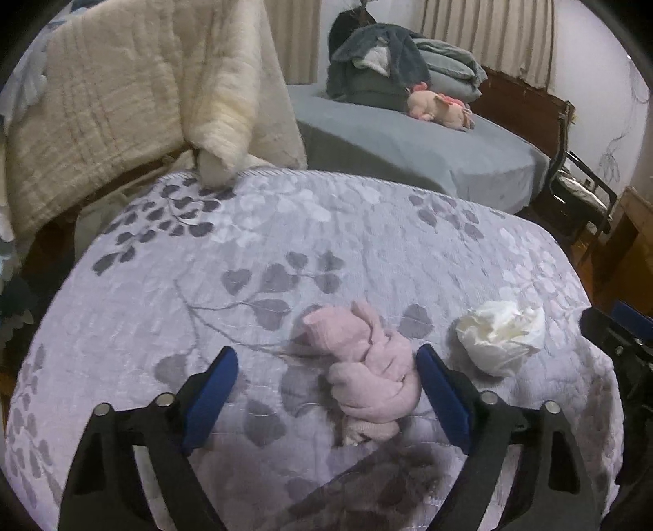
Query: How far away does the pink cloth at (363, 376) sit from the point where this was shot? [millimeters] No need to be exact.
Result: 99 millimeters.
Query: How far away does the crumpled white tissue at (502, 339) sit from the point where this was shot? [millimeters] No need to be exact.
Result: 108 millimeters.
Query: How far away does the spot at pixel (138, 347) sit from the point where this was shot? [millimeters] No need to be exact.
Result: 119 millimeters.
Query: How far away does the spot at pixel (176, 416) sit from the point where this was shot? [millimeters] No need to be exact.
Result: 62 millimeters.
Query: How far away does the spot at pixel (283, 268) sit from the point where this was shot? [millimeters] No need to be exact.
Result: 173 millimeters.
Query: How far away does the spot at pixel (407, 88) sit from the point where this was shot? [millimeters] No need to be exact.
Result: 872 millimeters.
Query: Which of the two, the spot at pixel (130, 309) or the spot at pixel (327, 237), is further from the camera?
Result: The spot at pixel (327, 237).
